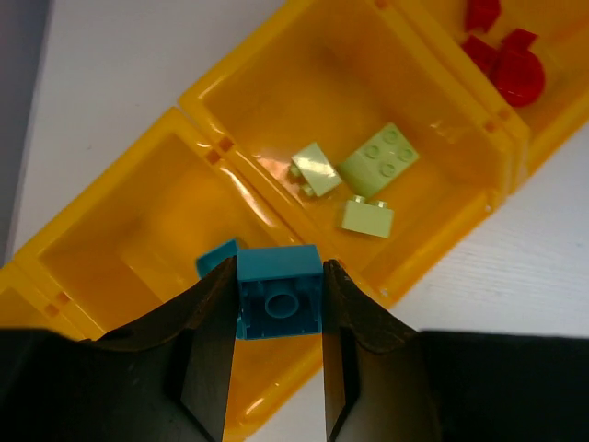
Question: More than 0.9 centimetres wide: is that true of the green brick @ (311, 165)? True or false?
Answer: True

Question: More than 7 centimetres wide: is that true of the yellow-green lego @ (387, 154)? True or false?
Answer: False

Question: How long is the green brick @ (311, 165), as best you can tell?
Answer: 3.2 centimetres

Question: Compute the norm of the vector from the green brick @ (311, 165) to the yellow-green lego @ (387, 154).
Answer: 5.5 centimetres

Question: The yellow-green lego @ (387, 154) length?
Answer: 4.9 centimetres

